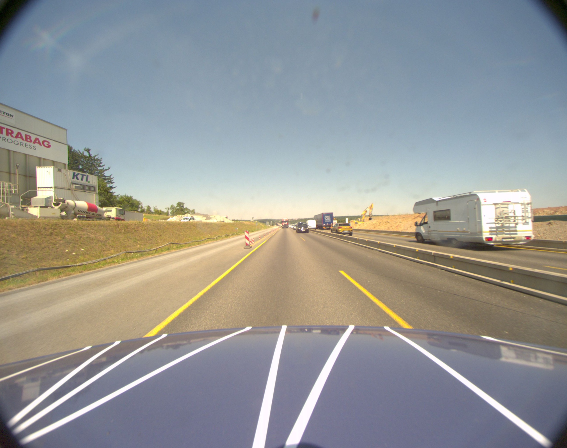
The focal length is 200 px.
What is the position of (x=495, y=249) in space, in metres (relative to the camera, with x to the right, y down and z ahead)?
(9.59, 1.05, 9.04)

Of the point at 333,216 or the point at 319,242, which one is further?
the point at 333,216

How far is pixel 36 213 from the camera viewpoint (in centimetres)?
2326

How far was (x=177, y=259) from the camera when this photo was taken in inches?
422

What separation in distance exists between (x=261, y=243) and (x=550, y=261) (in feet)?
51.3

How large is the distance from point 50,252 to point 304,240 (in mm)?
16375

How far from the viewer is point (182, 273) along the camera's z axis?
736 centimetres

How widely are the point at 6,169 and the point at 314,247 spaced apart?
40687mm

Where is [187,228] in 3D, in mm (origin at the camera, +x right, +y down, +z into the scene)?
(-13031, 236, 26644)

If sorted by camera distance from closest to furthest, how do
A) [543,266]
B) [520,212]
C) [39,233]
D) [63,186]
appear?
1. [543,266]
2. [520,212]
3. [39,233]
4. [63,186]

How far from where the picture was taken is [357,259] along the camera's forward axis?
29.3 ft

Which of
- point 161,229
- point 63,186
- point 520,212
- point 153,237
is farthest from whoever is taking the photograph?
point 63,186

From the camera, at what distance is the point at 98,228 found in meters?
14.5

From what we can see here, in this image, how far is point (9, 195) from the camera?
76.1 ft

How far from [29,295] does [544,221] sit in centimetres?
1755

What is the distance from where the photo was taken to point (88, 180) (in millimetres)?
31897

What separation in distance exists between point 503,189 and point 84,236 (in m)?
22.6

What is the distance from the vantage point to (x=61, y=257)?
33.7ft

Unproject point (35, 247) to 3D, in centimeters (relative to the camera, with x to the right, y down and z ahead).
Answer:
(-1237, 107, 987)

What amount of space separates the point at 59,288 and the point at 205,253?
6.62 m

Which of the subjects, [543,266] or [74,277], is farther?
[74,277]

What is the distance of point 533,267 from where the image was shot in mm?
6522

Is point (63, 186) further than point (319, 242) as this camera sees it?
Yes
